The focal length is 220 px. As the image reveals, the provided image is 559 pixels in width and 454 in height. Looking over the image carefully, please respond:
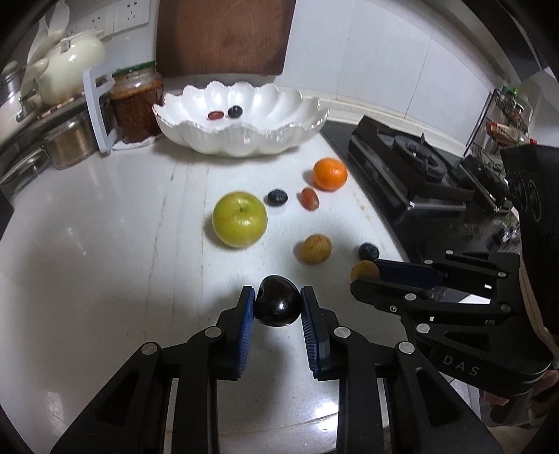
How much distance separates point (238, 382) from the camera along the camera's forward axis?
12.4 cm

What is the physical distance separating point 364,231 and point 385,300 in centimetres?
12.8

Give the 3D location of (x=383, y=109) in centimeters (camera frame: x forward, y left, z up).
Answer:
(48.2, -30.6, 36.8)

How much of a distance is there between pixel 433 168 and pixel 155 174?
1.428ft

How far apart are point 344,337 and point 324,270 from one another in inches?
4.69

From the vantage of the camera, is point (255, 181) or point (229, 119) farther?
point (229, 119)

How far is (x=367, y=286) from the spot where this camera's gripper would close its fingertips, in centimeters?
6.1

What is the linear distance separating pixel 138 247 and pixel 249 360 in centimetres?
14.7

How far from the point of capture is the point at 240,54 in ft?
1.017

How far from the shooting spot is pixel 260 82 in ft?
1.293

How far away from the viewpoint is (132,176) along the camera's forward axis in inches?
9.68

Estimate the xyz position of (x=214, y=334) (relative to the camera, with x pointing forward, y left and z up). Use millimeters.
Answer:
(76, 25, -38)

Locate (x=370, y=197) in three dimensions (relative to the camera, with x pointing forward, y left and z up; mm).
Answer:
(275, -129, 55)

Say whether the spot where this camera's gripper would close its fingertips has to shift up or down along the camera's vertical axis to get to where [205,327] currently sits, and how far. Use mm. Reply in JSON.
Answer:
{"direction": "down", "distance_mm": 34}

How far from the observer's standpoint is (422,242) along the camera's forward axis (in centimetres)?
22.6

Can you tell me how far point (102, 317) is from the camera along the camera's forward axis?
13.0 centimetres

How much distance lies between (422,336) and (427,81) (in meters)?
0.722

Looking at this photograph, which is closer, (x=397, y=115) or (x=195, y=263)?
(x=195, y=263)

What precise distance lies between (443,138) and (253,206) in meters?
0.814

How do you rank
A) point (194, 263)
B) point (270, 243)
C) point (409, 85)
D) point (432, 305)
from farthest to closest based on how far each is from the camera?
point (409, 85) > point (270, 243) > point (194, 263) > point (432, 305)

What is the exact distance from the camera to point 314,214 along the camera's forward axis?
0.237 meters

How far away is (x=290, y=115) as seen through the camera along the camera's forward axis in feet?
1.228

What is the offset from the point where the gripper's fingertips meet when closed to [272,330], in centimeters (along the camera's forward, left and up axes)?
(2.3, 0.3, -3.6)

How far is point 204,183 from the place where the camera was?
24.8cm

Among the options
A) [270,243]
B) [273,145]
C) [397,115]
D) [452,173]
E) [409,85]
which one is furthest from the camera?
[397,115]

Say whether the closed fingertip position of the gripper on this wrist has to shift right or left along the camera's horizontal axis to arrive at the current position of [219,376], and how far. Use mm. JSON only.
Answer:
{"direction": "left", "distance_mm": 21}

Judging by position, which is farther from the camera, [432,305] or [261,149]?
[261,149]
